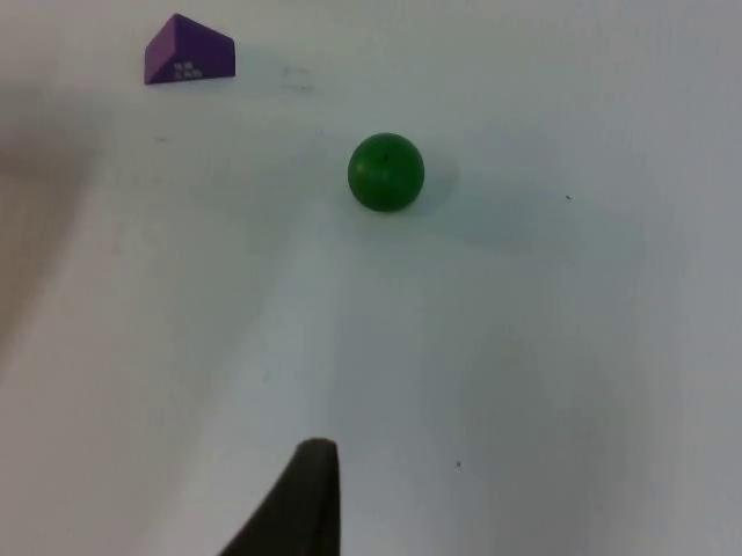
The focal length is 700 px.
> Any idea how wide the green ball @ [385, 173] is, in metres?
Looks like 0.043 m.
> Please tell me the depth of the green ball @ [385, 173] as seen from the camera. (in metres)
0.388 m, roughly.
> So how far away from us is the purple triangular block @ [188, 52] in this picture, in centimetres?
About 44.0 cm from the camera.
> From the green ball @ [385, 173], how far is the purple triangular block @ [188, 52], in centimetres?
That's roughly 15.6 cm.
